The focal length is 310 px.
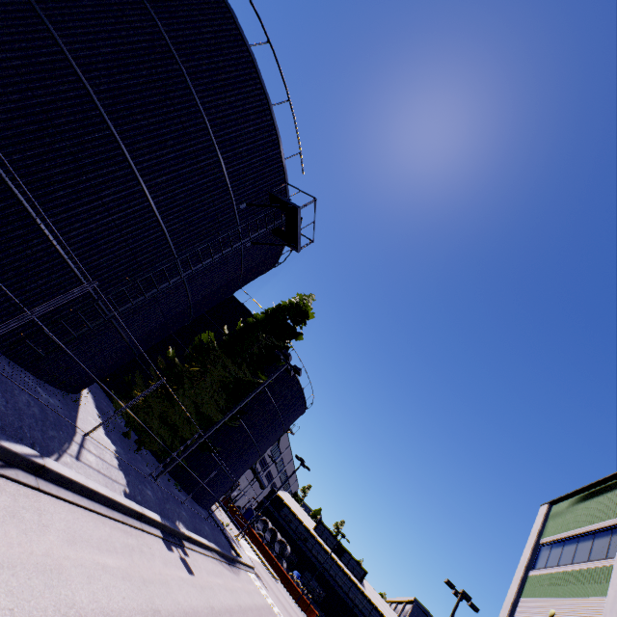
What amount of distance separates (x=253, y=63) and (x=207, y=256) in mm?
7734

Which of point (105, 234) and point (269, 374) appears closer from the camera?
point (105, 234)

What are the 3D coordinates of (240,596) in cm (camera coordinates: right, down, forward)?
(-348, 1475, 1581)

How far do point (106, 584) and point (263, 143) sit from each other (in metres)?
14.3

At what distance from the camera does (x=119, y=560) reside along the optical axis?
23.8ft

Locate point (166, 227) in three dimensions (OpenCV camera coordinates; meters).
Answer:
(-5.22, -2.99, 11.32)

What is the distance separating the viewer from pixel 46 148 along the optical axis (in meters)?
8.54

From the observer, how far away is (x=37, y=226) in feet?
28.8

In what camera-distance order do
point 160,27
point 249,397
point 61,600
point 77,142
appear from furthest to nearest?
point 249,397 > point 160,27 > point 77,142 > point 61,600

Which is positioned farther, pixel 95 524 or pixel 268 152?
pixel 268 152

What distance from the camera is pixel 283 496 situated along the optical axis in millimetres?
59500

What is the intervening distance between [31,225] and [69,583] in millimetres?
8670

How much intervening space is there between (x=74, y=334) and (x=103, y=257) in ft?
9.15

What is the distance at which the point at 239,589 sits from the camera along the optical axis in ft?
54.9

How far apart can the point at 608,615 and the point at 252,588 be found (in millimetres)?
19021

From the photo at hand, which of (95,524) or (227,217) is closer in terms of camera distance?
(95,524)

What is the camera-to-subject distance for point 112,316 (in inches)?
440

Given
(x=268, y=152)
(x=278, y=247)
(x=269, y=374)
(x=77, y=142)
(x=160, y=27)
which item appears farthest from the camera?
(x=269, y=374)

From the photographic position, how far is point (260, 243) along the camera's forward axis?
15.0m

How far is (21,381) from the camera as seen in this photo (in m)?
9.34

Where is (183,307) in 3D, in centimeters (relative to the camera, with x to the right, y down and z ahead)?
(-589, -7, 1456)

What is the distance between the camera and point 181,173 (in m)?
11.0

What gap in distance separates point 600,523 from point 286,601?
34.6 meters
